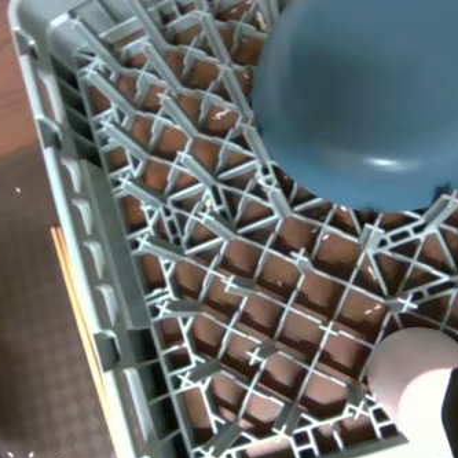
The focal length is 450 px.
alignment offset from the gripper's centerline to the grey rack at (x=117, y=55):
left: 10.5 centimetres and up: 5.9 centimetres
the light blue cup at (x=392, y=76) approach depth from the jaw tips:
24.9 centimetres
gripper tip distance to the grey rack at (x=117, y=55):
44.4 centimetres
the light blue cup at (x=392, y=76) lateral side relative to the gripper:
right
